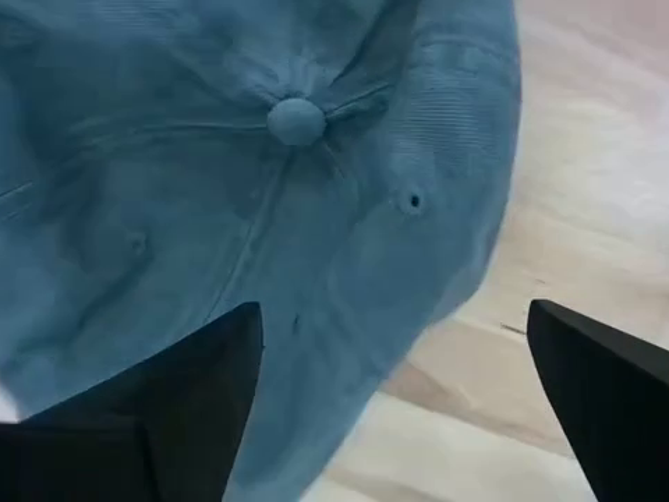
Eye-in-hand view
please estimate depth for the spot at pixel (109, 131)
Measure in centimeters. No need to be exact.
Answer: about 17cm
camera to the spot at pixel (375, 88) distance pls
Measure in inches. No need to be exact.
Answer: about 6in
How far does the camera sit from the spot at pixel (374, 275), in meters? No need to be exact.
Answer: about 0.13m
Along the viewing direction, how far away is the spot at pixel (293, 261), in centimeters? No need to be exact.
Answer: about 17cm
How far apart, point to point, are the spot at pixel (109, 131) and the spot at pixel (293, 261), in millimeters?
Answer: about 81mm
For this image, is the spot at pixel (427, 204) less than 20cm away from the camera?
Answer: yes
